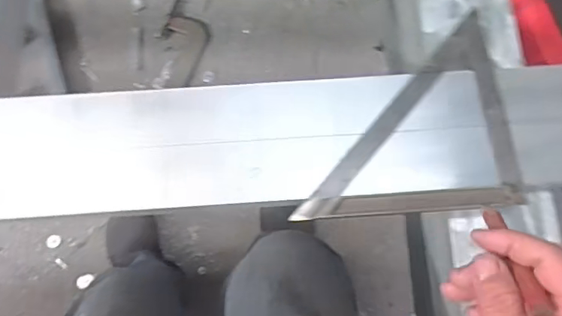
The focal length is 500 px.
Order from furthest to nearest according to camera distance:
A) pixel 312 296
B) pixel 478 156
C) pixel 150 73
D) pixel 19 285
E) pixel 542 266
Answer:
pixel 150 73
pixel 19 285
pixel 478 156
pixel 312 296
pixel 542 266

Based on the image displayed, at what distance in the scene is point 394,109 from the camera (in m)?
0.488

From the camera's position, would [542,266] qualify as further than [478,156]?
No

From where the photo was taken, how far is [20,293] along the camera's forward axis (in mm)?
951

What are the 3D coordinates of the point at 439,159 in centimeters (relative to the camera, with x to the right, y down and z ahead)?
(14.8, 0.2, 48.2)

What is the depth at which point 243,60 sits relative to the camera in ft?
3.965

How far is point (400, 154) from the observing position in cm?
48.0

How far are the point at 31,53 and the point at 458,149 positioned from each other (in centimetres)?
102.8

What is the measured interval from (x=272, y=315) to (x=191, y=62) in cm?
86.9

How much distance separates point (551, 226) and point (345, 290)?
19.8cm

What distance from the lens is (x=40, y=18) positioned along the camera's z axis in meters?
1.194

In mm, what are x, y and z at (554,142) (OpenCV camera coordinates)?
(256, -14, 493)

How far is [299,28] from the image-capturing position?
1241mm

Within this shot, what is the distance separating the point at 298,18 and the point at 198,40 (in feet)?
0.824

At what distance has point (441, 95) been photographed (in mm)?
498

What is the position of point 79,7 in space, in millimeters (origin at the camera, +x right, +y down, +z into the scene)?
(-486, -363, 1186)

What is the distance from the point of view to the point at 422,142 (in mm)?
485

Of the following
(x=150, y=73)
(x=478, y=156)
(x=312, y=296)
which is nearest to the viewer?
(x=312, y=296)

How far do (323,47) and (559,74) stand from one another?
0.767 meters

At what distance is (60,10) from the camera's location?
1.180 m

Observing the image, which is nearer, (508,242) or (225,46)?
(508,242)

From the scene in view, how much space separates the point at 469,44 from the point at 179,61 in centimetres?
79.4

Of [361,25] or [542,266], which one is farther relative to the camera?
[361,25]
